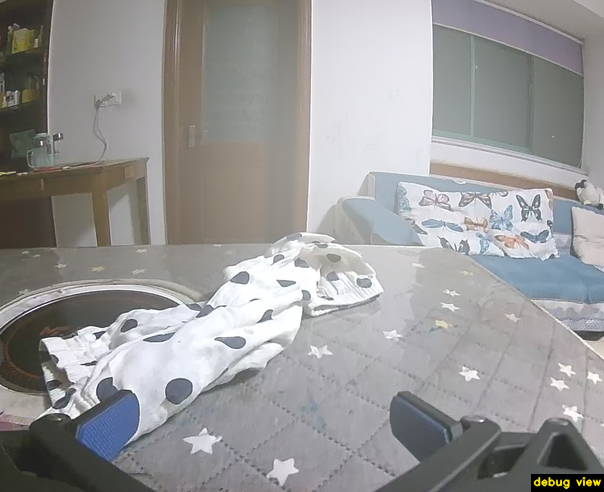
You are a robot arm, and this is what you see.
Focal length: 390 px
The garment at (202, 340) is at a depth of 0.27 m.
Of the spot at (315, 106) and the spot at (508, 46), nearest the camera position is the spot at (315, 106).
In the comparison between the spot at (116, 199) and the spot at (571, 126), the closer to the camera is the spot at (116, 199).
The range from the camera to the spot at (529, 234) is 2.24 m.
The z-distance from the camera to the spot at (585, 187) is 2.53 m.
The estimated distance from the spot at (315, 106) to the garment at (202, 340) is 2.20 m.
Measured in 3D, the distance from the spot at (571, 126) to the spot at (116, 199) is 4.03 m.
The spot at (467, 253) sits 2.01 m from the camera.
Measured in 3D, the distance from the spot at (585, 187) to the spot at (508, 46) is 1.41 m.
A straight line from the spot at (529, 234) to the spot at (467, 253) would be 0.64 m long.
